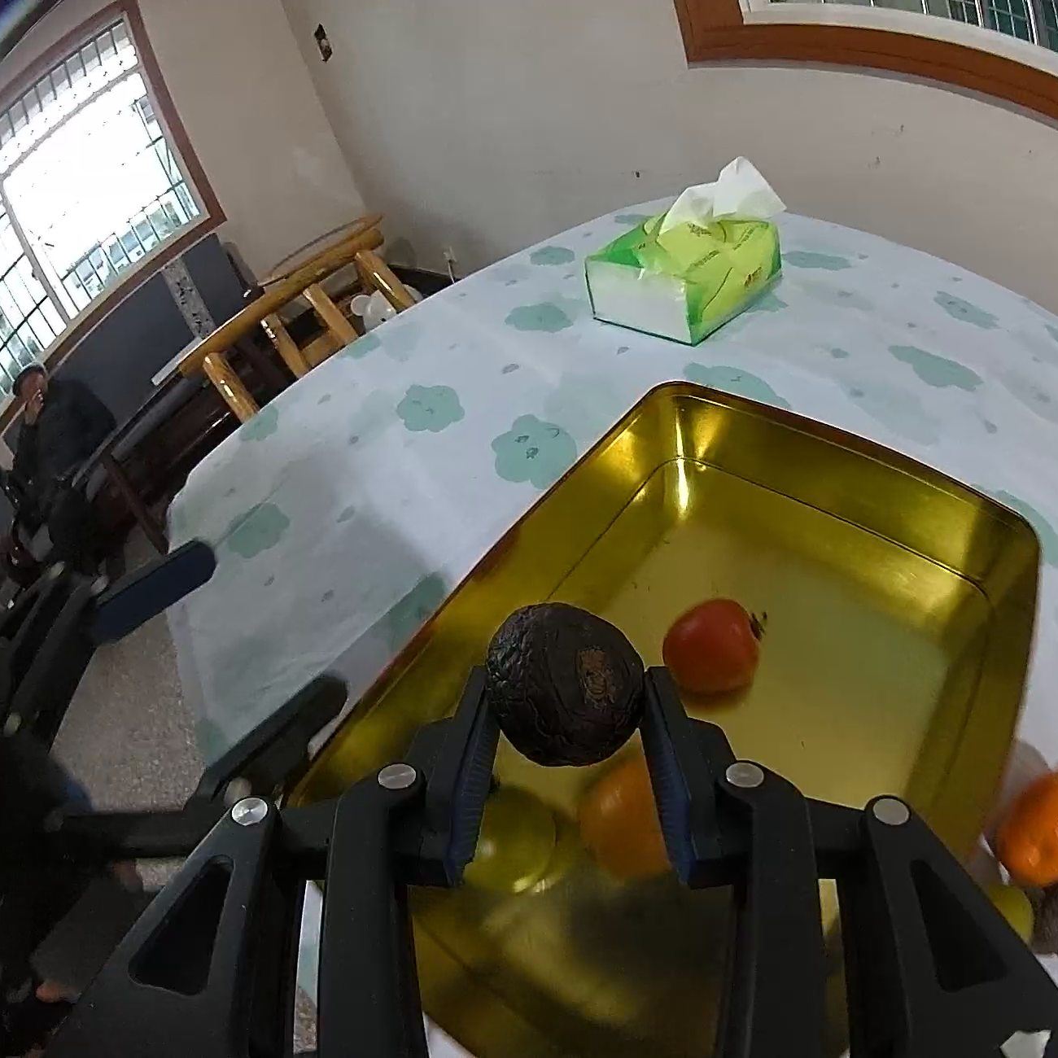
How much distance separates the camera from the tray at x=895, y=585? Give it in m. 0.175 m
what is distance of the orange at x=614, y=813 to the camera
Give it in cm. 12.8 cm
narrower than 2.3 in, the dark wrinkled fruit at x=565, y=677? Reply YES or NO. YES
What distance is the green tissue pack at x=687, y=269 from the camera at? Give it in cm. 27.7 cm
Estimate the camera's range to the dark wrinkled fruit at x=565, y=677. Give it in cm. 10.3 cm
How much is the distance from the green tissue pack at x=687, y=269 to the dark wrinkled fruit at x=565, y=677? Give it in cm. 28.0 cm
